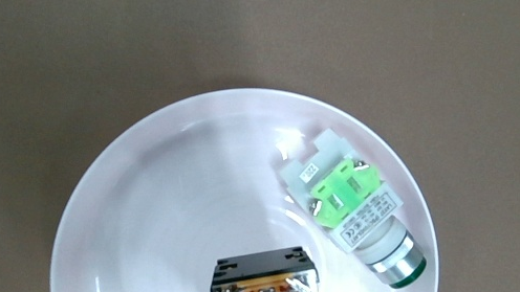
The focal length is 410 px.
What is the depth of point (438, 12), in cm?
21.0
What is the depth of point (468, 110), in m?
0.219
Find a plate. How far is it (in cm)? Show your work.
Location: (186, 193)
Edge pixels: (54, 252), (433, 230)
Span in pixels = √((433 - 54)² + (252 - 230)²) = 380 px
Real span ≈ 17.8 cm
Distance = focal length · real span / span in pixels = 410 · 17.8 / 380 = 19.2 cm
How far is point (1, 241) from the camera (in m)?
0.191
